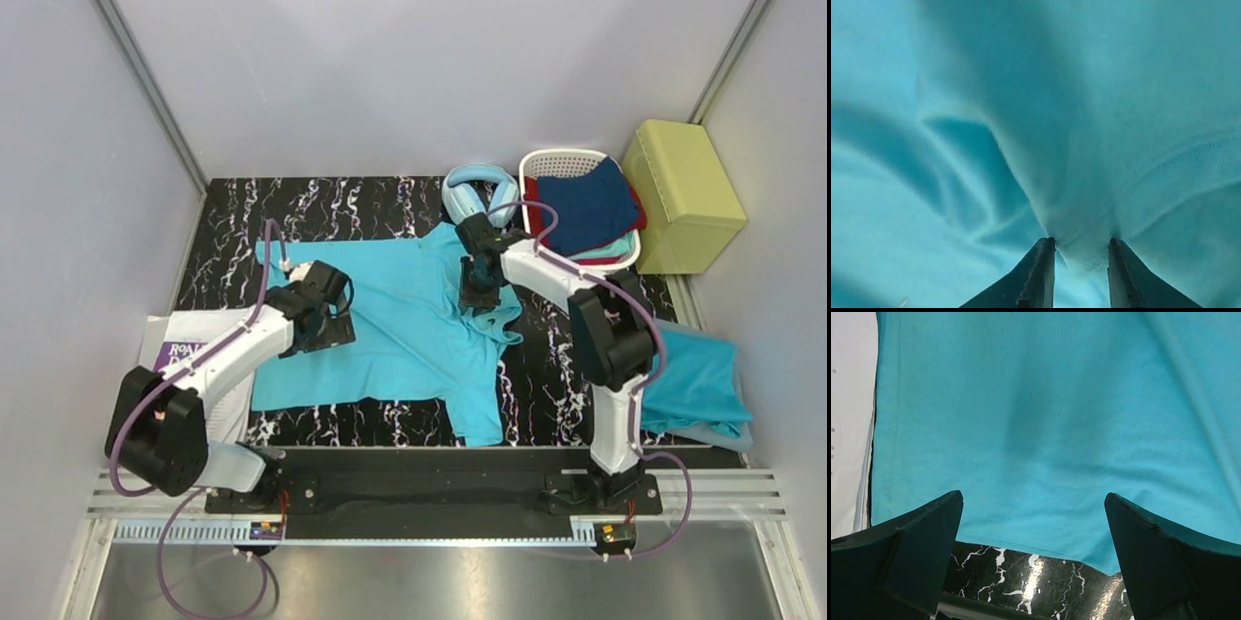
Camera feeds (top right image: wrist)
point (x=1233, y=58) or point (x=983, y=275) nearer camera = point (x=1233, y=58)
range to point (x=1174, y=38) (m) = 0.125
camera depth of the teal cloth at (x=1165, y=94) (m) = 0.132
farthest of point (x=970, y=158) and point (x=1136, y=83) = point (x=970, y=158)
real distance the teal cloth at (x=1165, y=94) to point (x=970, y=158) (m) = 0.074
point (x=1144, y=111) camera distance (m) = 0.137
point (x=983, y=275) / point (x=1174, y=38) distance (m) = 0.137
distance between point (x=1136, y=83) and point (x=1144, y=111) (m) = 0.010
